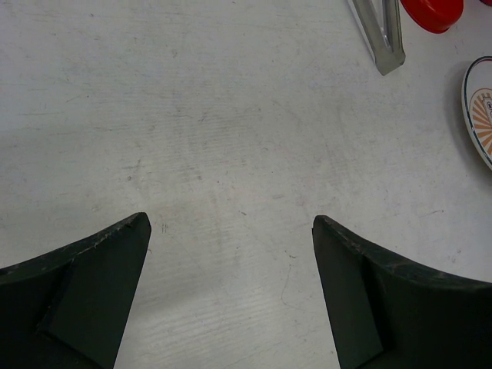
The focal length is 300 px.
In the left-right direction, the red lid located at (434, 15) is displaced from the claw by 263 mm right.
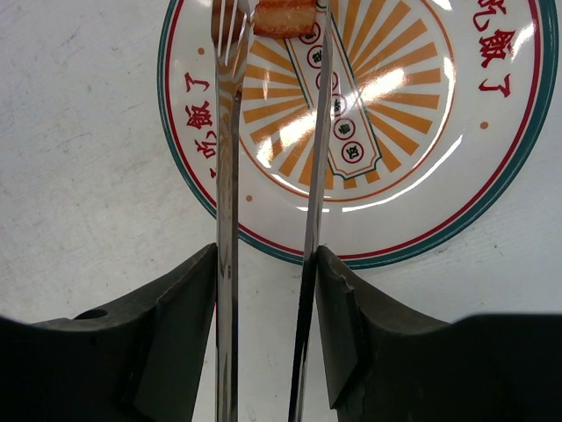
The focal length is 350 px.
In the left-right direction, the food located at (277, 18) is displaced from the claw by 4 mm right.
